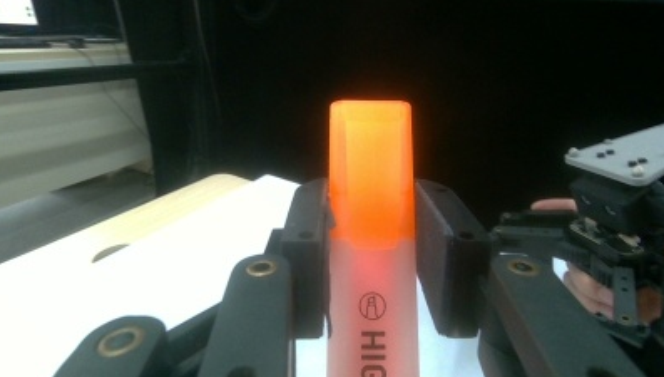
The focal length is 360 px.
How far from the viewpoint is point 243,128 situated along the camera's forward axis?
4.497 feet

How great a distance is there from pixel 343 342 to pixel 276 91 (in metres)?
1.242

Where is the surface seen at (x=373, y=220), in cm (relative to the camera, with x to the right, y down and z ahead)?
(1.1, 0.8, 9.1)

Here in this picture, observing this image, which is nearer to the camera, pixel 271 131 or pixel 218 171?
pixel 271 131

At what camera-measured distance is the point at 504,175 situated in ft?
3.086

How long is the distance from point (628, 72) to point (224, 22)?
3.930 ft

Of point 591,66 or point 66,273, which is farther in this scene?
point 591,66

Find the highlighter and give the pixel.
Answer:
[370,238]

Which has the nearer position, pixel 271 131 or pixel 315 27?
pixel 315 27

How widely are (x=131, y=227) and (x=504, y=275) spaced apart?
49.8cm

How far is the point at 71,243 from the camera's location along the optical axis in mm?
424

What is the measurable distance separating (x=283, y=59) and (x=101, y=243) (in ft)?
3.056

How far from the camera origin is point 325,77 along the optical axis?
1.147m

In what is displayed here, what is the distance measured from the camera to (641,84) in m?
0.774

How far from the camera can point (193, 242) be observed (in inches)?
16.21

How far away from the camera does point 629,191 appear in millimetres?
219

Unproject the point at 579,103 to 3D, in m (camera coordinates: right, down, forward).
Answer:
(0.573, -0.197, 0.826)

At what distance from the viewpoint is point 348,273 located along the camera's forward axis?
0.286 ft
